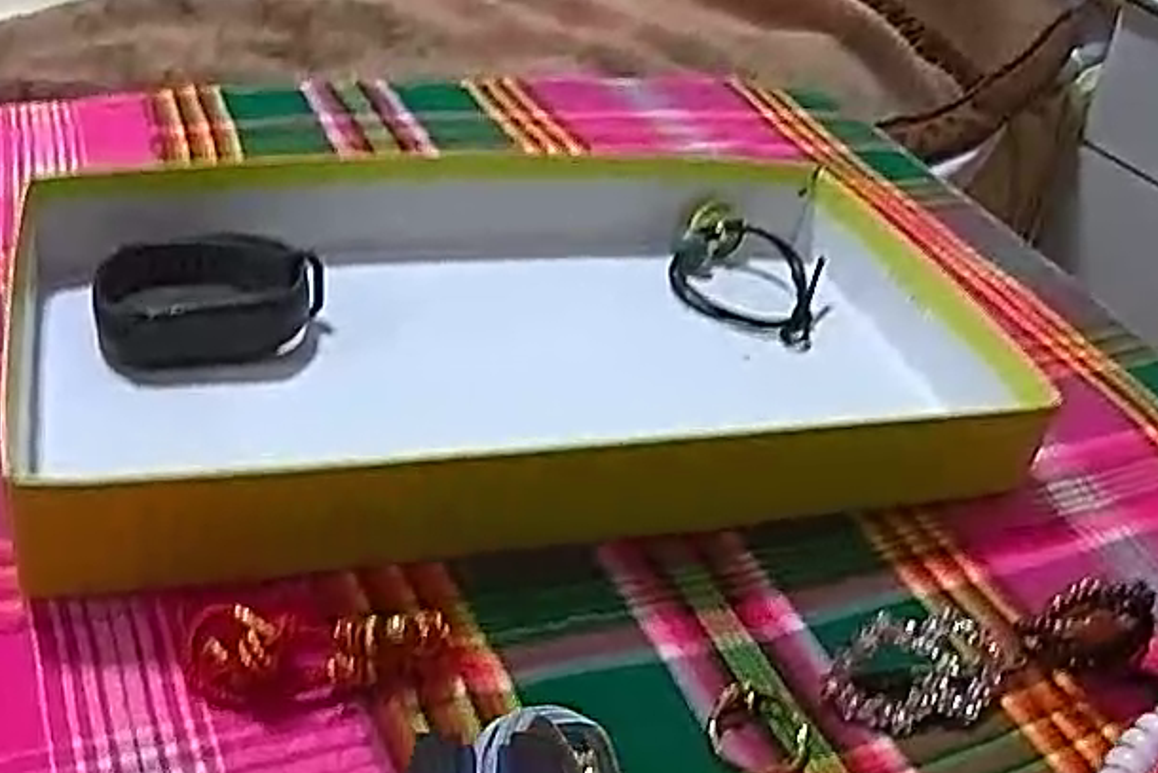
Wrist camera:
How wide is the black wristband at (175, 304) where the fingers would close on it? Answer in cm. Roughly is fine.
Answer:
6 centimetres.
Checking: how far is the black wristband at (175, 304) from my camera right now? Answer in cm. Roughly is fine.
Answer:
33 centimetres.
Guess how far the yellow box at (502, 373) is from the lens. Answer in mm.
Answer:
337 millimetres.
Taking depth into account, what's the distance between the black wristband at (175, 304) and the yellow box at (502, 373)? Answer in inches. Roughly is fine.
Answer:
4 inches.
